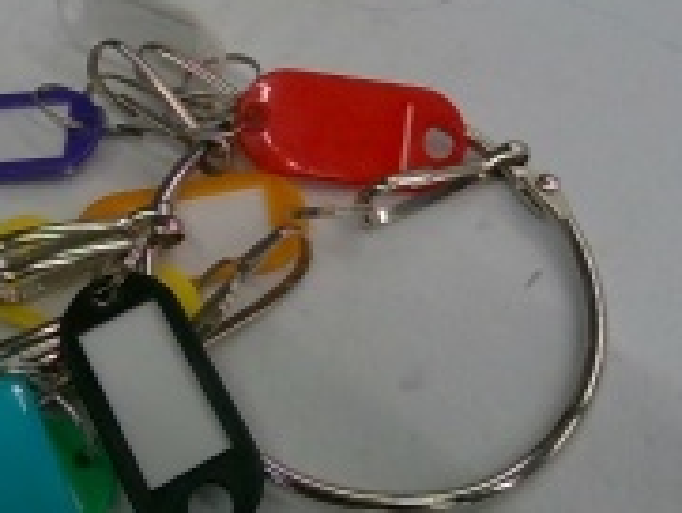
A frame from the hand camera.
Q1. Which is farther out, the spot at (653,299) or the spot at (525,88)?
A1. spot at (525,88)

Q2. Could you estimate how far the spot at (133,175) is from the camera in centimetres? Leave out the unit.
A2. 17.2

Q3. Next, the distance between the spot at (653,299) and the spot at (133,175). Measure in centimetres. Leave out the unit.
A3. 10.6

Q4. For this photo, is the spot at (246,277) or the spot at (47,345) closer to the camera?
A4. spot at (47,345)

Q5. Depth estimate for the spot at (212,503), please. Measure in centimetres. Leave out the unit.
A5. 12.9

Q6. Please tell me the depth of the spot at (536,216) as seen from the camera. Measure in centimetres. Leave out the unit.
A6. 17.4

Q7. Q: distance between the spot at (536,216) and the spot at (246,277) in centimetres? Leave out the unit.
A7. 6.1

